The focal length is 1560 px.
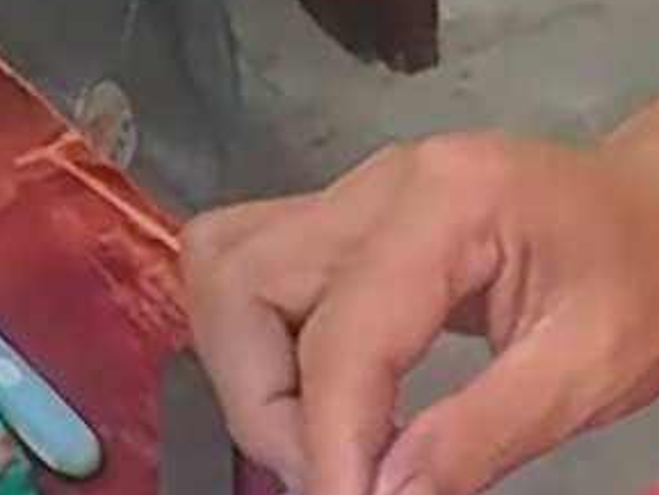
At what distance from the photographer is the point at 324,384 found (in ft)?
0.958

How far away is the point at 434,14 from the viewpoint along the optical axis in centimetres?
186.3

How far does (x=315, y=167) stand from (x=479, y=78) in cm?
25.4

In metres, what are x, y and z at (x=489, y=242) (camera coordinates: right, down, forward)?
(0.031, -0.001, 0.302)

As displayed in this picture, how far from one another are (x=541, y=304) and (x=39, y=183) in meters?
0.214

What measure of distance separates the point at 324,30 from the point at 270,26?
6.8 centimetres

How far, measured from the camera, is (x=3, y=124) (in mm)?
502

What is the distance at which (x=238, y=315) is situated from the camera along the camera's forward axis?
30.6 centimetres

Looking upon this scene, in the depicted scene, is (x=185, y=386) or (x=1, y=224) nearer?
(x=185, y=386)

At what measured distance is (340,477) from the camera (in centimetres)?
28.9

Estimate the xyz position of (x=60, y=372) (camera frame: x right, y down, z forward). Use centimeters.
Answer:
(-7.1, 3.3, 41.0)

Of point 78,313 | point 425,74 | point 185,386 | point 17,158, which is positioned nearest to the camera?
point 185,386

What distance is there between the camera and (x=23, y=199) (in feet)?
1.557

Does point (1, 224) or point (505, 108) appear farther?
point (505, 108)

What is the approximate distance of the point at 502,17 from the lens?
6.346ft

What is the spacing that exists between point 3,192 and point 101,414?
10.7cm

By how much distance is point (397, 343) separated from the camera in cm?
29.4

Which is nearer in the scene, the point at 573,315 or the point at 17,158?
the point at 573,315

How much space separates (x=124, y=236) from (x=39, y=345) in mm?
50

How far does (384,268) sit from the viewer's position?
297mm

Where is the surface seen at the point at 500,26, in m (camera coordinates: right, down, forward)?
(0.212, -0.273, 1.942)

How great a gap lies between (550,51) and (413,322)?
1749 mm

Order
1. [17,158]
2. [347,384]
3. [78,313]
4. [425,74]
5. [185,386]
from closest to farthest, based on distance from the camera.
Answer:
[347,384]
[185,386]
[78,313]
[17,158]
[425,74]
